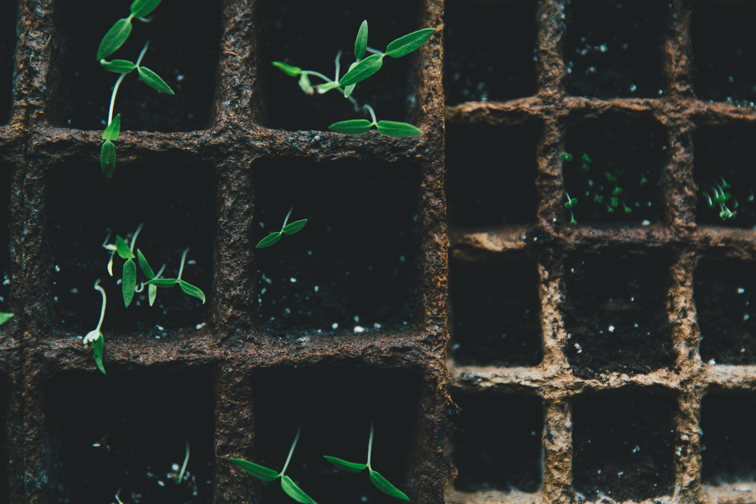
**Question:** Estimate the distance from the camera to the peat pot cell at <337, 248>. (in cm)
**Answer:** 13.6 centimeters

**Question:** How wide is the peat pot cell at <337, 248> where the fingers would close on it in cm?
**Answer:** 4.5 centimeters

